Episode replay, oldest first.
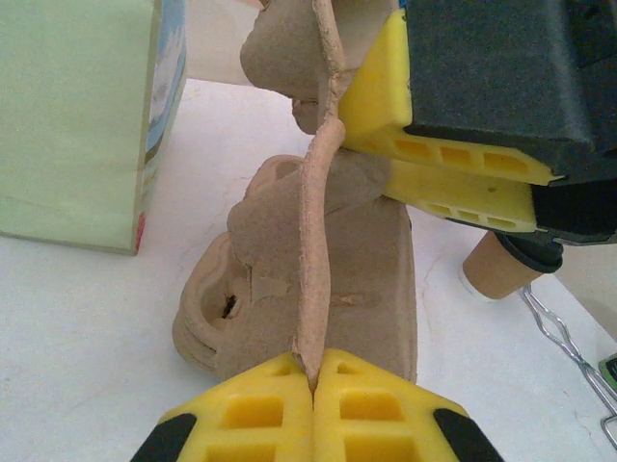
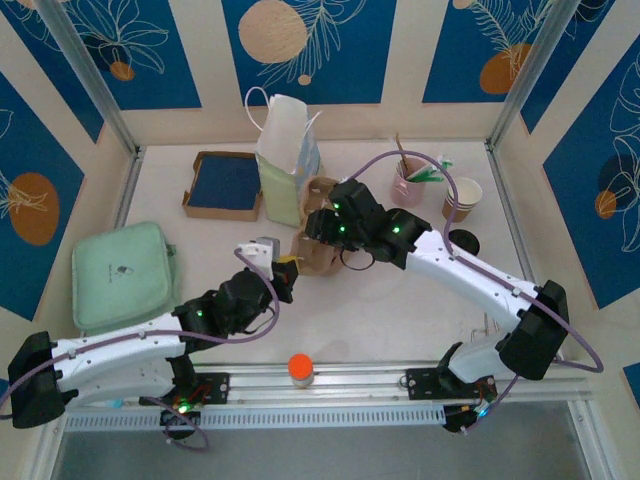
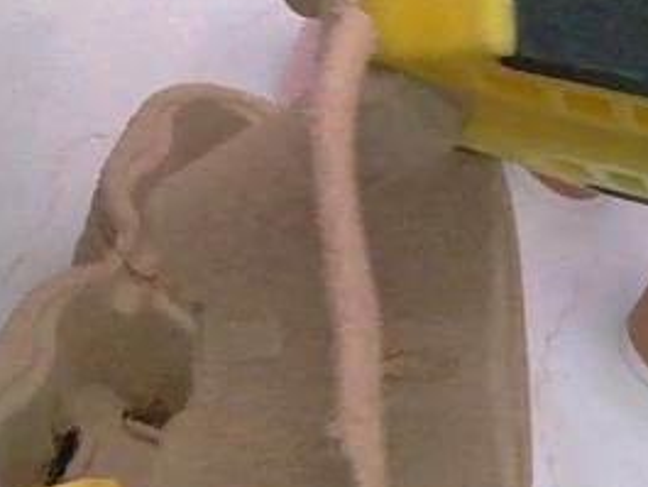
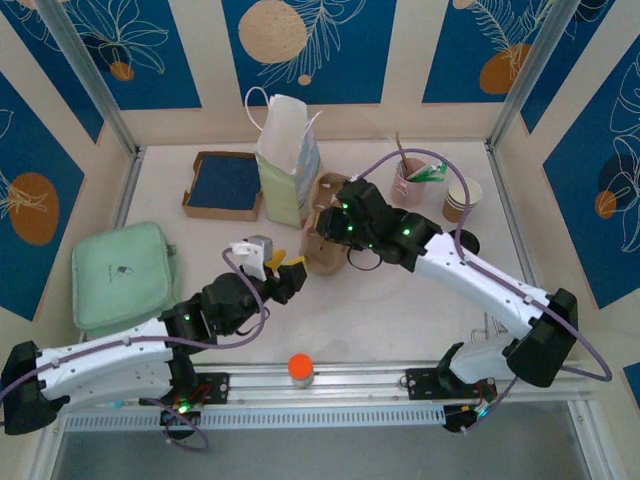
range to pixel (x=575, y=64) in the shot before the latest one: 12.3 cm
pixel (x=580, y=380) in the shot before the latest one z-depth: 50.3 cm
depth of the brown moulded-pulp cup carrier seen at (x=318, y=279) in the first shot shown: 8.4 cm
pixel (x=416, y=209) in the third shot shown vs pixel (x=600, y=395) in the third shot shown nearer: pixel (x=416, y=209) in the third shot shown
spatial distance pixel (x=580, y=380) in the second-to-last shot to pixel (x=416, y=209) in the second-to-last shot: 35.8 cm
